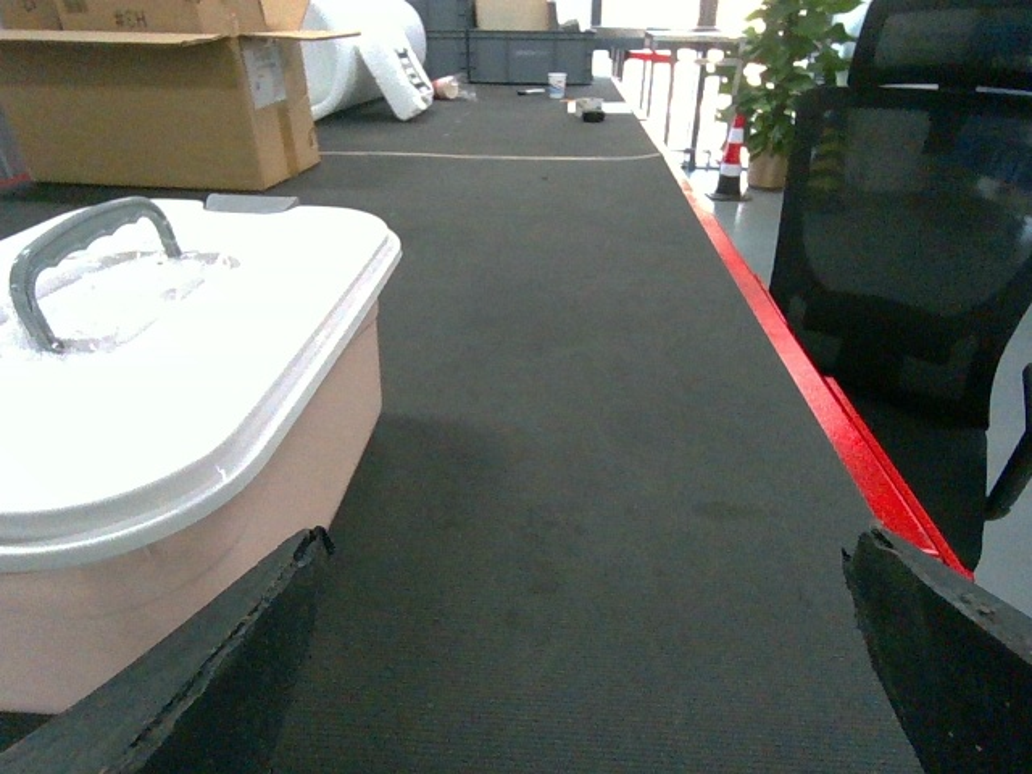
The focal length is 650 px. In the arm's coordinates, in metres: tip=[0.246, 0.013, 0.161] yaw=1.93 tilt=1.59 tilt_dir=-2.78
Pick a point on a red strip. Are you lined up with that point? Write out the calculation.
Red strip: pixel (887, 492)
Going straight down, the gripper lands: below the picture
Offset right in the picture ≈ 0.242 m
Offset up in the picture ≈ 0.289 m
Picture right, in the arm's axes = (cos(yaw), sin(yaw)) = (cos(1.93), sin(1.93)) = (-0.352, 0.936)
Picture up, in the arm's axes = (-sin(yaw), cos(yaw)) = (-0.936, -0.352)
Move = offset right × picture right + offset up × picture up = 0.242 × (-0.352, 0.936) + 0.289 × (-0.936, -0.352) = (-0.356, 0.125) m
Goal = tip + move = (0.246, 0.013) + (-0.356, 0.125) = (-0.110, 0.138) m
Length of the move = √((-0.356)² + 0.125²) = 0.377 m
Lined up (within 0.02 m)? 0.377 ≥ 0.02, so no
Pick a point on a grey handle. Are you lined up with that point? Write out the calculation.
Grey handle: pixel (73, 234)
Going straight down, the gripper lands: below the picture
Offset right in the picture ≈ -0.241 m
Offset up in the picture ≈ 0.244 m
Picture right, in the arm's axes = (cos(yaw), sin(yaw)) = (cos(1.93), sin(1.93)) = (-0.352, 0.936)
Picture up, in the arm's axes = (-sin(yaw), cos(yaw)) = (-0.936, -0.352)
Move = offset right × picture right + offset up × picture up = -0.241 × (-0.352, 0.936) + 0.244 × (-0.936, -0.352) = (-0.144, -0.311) m
Goal = tip + move = (0.246, 0.013) + (-0.144, -0.311) = (0.102, -0.298) m
Length of the move = √((-0.144)² + (-0.311)²) = 0.343 m
Lined up (within 0.02 m)? 0.343 ≥ 0.02, so no
